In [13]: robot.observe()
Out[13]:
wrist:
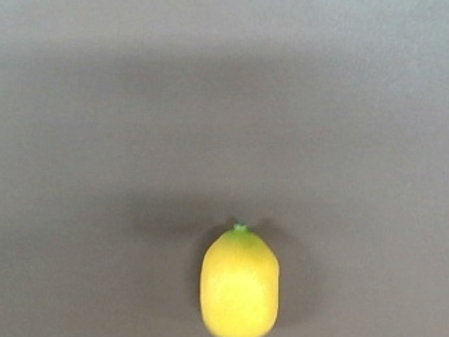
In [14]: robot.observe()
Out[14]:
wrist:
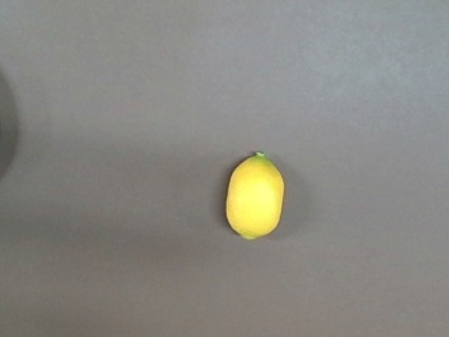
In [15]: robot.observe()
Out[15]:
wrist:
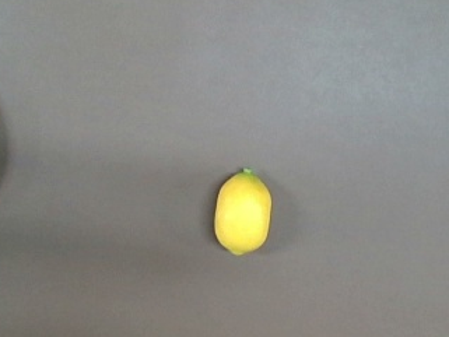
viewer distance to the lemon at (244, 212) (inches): 21.9
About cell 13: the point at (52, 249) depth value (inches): 18.3
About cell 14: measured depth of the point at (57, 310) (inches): 25.7
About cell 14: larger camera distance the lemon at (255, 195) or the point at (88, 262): point at (88, 262)
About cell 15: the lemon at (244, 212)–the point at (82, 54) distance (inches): 9.7
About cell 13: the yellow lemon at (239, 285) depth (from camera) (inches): 14.9
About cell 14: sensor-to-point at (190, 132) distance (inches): 24.0
